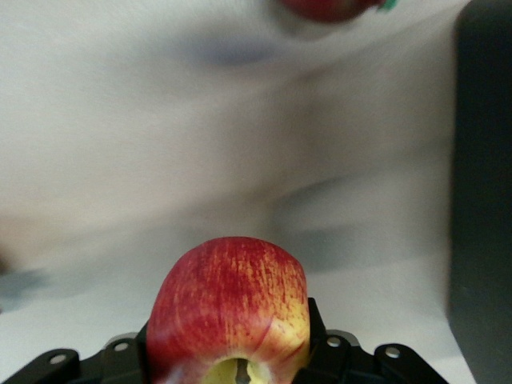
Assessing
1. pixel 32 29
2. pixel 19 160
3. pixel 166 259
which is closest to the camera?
pixel 32 29

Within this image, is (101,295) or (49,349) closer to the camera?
(101,295)

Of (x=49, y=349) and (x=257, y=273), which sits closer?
(x=257, y=273)

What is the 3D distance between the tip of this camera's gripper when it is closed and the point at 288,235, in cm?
5.3

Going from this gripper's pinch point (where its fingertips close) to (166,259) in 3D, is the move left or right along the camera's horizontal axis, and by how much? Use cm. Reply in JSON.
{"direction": "left", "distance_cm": 4.8}

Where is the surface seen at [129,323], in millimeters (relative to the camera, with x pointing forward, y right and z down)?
(231, -97, 96)

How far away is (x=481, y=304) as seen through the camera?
169 mm

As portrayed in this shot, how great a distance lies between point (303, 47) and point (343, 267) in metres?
0.135

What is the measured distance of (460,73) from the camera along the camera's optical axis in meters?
0.137

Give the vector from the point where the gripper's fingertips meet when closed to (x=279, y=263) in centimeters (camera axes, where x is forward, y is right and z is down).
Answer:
(-3.1, 1.9, -3.3)

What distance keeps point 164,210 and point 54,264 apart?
0.089 meters

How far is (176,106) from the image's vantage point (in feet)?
0.478

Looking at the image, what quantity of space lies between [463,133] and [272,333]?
128 millimetres

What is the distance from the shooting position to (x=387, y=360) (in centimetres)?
10.1

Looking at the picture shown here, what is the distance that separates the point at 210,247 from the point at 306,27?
0.333 feet

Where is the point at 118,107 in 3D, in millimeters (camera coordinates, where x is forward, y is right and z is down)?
(145, -66, -41)

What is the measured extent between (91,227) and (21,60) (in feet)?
0.298

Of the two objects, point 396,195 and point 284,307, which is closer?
point 284,307

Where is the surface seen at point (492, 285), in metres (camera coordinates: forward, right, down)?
(0.152, 0.116, 0.045)

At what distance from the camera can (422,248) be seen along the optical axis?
0.194 meters

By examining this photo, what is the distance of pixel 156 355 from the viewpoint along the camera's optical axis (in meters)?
0.111

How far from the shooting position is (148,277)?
0.673 feet

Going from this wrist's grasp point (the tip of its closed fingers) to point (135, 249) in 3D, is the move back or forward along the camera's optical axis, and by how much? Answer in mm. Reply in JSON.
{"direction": "forward", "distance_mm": 28}

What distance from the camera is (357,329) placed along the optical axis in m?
0.236

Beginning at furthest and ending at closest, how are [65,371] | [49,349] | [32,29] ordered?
[49,349]
[32,29]
[65,371]

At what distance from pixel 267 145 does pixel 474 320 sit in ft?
0.522

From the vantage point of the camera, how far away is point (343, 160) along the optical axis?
161 mm
